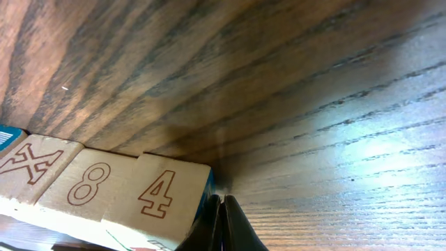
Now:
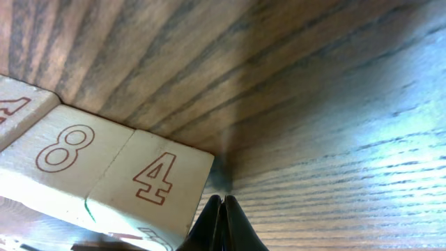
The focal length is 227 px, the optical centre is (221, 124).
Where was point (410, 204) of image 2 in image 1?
[309, 233]
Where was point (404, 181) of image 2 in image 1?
[301, 220]
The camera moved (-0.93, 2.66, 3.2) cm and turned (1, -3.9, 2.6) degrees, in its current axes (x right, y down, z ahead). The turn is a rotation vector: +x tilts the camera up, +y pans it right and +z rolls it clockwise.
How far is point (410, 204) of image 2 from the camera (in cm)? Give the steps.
In image 1: (309, 233)
Lens distortion: small
Without the rotation = (309, 233) rotated by (-1, 3.9, -2.6) degrees = (333, 237)
Disparity in x = 333 − 410 = -77 px
Pixels from centre = 333 − 221 = 112 px
Depth = (focal length × move right − pixels from centre × move ahead) / disparity = (227 × (-0.93) − 112 × 3.2) / (-77) = (-211.11 − 358.4) / (-77) = -569.51 / (-77) = 7.4 cm
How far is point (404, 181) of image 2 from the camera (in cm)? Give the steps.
In image 1: (301, 220)
Lens distortion: small
Without the rotation = (301, 220) rotated by (-1, 3.9, -2.6) degrees = (324, 223)
Disparity in x = 324 − 404 = -80 px
Pixels from centre = 324 − 221 = 103 px
Depth = (focal length × move right − pixels from centre × move ahead) / disparity = (227 × (-0.93) − 103 × 3.2) / (-80) = (-211.11 − 329.6) / (-80) = -540.71 / (-80) = 6.8 cm
